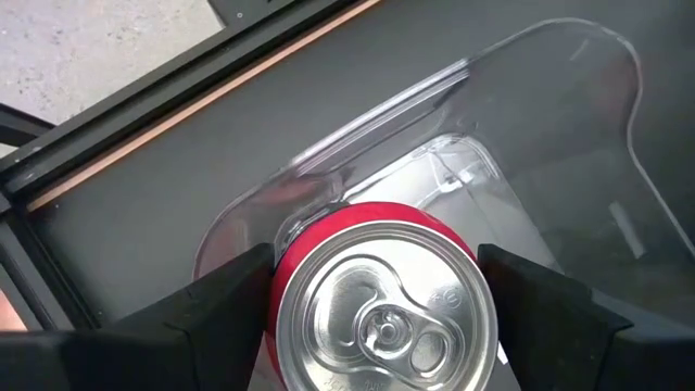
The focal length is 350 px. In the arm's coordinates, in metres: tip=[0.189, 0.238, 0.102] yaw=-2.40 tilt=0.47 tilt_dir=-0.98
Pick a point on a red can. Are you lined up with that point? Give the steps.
Red can: pixel (378, 307)
Going straight down, the gripper lands at: (383, 260)
Gap right in the image: about -0.005 m
Gap up in the image: about -0.009 m
Image right, in the arm's axes = (cos(yaw), sin(yaw)) = (cos(-2.40), sin(-2.40)) = (-0.737, -0.675)
Image up, in the arm's axes = (-sin(yaw), cos(yaw)) = (0.675, -0.737)
Move = gap right * image right + gap up * image up = -0.005 * (-0.737, -0.675) + (-0.009) * (0.675, -0.737) = (-0.002, 0.010) m
Target = tip + move = (0.189, 0.238) + (-0.002, 0.010) = (0.187, 0.248) m
Distance to move = sqrt((-0.002)^2 + 0.010^2) = 0.010 m
Lined up (within 0.02 m)? 0.010 < 0.02, so yes
